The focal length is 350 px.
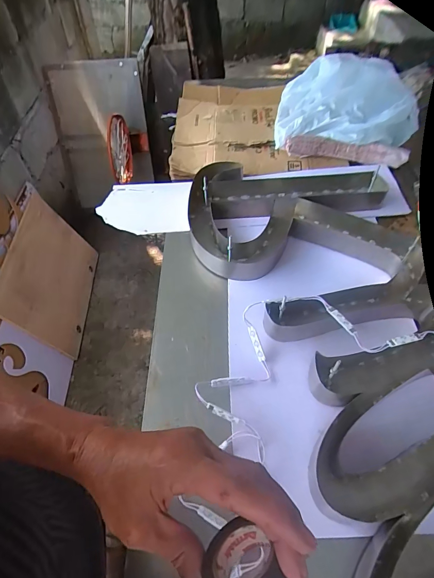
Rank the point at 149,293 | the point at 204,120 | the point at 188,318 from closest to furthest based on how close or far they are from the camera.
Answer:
the point at 188,318, the point at 204,120, the point at 149,293

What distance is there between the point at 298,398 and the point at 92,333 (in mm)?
1166

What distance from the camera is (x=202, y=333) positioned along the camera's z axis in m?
0.614

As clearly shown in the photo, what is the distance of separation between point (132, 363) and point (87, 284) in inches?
18.92

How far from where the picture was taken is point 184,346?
600 mm

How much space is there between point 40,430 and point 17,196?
144.3 cm

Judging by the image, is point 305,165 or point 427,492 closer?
point 427,492

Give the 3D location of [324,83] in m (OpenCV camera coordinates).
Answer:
(0.275, -0.524, 0.884)

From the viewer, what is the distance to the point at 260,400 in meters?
0.537

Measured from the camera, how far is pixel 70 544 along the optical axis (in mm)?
295

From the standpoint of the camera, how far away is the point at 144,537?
0.220 meters

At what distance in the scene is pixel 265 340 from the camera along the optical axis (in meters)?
0.588

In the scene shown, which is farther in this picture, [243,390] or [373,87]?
[373,87]

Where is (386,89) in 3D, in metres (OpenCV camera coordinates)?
(0.433, -0.508, 0.884)

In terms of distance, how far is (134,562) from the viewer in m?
0.424

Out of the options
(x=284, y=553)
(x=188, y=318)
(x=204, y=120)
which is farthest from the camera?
(x=204, y=120)

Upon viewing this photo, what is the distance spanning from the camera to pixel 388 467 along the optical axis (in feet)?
1.570

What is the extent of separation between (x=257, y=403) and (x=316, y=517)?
0.533ft

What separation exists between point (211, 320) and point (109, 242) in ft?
4.618

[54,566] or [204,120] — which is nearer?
[54,566]

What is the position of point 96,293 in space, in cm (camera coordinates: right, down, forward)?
(-57.4, 2.1, 165.4)

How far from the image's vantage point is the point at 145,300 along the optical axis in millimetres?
1619

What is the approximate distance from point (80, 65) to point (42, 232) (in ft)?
2.597
